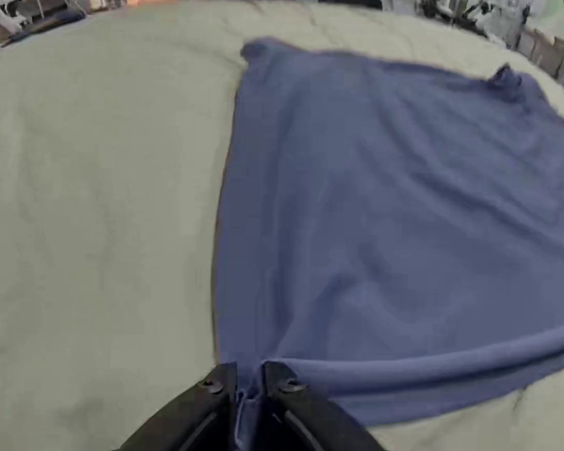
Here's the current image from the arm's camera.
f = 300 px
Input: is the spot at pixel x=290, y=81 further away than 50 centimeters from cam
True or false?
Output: False
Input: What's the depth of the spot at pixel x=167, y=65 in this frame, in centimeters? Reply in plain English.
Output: Looking through the camera, the spot at pixel x=167, y=65 is about 32.0 centimeters away.
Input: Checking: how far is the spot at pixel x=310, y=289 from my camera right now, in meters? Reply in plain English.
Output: The depth of the spot at pixel x=310, y=289 is 0.162 meters.
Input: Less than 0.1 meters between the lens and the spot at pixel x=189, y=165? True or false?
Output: False
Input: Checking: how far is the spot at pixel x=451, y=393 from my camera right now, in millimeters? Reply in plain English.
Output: The estimated depth of the spot at pixel x=451, y=393 from the camera is 147 millimeters.
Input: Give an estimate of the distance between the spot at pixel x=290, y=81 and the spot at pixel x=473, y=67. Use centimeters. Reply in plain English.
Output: The vector from the spot at pixel x=290, y=81 to the spot at pixel x=473, y=67 has a length of 47.3 centimeters.
